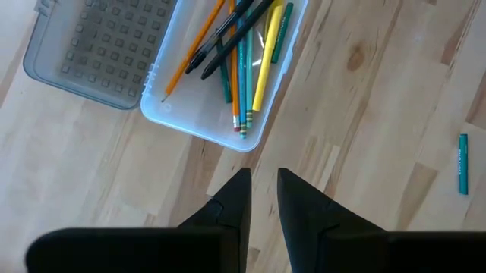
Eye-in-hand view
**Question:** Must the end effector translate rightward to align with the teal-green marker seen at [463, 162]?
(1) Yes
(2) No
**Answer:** (1)

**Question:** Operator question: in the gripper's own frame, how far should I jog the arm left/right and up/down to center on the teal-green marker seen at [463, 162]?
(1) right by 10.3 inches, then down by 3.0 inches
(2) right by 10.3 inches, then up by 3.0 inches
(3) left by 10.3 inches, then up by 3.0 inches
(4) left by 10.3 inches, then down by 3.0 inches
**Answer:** (1)

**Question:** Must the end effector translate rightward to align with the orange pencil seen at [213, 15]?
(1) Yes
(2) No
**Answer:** (2)

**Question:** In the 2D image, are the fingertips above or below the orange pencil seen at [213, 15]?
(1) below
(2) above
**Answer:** (1)

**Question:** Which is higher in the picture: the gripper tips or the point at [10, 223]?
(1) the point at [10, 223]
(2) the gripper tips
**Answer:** (2)

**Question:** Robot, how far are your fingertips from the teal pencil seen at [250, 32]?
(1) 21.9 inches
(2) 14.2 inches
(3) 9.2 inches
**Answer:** (3)

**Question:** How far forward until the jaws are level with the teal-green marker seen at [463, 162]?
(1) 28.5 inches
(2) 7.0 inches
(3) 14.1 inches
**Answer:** (2)

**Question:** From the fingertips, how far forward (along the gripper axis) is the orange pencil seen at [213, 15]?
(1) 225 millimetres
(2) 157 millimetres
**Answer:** (1)

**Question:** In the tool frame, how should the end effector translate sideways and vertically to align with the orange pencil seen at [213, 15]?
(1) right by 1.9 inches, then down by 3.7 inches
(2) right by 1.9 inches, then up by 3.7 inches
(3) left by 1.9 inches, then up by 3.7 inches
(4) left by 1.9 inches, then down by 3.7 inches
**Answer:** (3)

